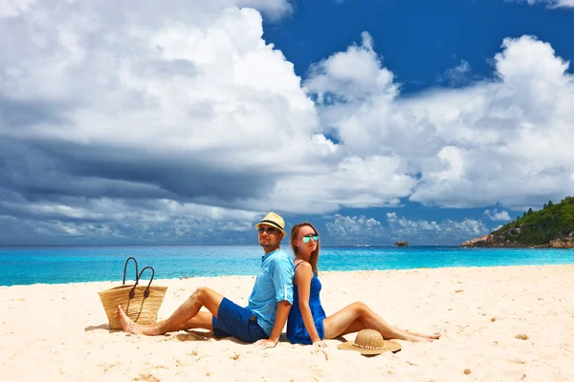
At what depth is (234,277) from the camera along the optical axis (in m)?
16.8

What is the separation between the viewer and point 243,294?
11438mm

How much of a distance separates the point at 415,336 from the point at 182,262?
159 ft

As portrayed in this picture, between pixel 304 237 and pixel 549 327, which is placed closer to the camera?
pixel 304 237

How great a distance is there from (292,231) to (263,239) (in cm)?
41

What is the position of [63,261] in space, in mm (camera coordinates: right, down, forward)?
(-29539, 9298, 57562)

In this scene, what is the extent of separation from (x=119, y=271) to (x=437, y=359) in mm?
35136

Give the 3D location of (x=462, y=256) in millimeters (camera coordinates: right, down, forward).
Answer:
(27650, 10322, 68562)

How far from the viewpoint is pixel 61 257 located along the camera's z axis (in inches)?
2940

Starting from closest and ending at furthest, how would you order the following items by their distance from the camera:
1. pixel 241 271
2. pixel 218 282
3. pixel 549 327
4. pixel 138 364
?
pixel 138 364
pixel 549 327
pixel 218 282
pixel 241 271

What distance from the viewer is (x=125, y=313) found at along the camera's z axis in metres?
6.30

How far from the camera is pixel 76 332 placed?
6363 millimetres

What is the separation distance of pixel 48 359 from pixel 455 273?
16197mm

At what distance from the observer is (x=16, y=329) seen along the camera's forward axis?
6.57m

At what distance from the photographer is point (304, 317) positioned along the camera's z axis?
5.17m

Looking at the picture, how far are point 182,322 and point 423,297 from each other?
21.6 feet

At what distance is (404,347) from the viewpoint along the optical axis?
18.2 ft

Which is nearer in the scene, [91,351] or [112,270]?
[91,351]

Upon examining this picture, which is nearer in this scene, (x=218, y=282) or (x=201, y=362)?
(x=201, y=362)

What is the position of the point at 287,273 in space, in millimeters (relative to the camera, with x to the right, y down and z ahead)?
(6, 971, 5105)

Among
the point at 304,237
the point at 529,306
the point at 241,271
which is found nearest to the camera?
the point at 304,237

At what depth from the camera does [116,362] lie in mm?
4609

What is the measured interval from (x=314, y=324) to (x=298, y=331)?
0.90 ft
